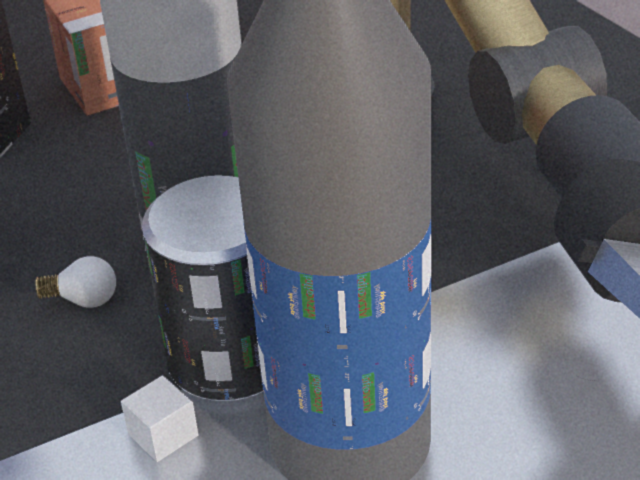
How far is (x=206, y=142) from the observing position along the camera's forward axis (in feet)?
2.41

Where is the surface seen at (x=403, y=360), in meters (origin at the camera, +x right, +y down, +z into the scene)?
(0.040, 0.058, 0.610)

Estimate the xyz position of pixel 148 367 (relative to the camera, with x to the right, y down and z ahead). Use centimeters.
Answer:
(-10.1, 7.5, 74.6)

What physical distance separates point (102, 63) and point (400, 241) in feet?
1.45

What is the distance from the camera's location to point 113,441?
0.70 meters

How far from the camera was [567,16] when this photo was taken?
1.03 m

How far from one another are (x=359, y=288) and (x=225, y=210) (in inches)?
5.26

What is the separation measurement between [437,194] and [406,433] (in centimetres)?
25.3

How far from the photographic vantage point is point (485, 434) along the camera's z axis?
0.69 m

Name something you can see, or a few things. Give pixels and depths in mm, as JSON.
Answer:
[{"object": "bulb", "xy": [81, 283], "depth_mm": 769}, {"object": "block", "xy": [160, 418], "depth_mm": 675}]

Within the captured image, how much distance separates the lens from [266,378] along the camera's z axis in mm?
639

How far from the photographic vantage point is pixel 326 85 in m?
0.51

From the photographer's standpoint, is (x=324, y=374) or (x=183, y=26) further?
(x=183, y=26)

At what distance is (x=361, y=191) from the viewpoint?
0.54 m

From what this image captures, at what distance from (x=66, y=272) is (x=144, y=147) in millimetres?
97

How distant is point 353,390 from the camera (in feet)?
2.00

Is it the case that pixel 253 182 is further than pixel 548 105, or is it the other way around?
pixel 548 105

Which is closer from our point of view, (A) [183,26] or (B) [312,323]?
(B) [312,323]
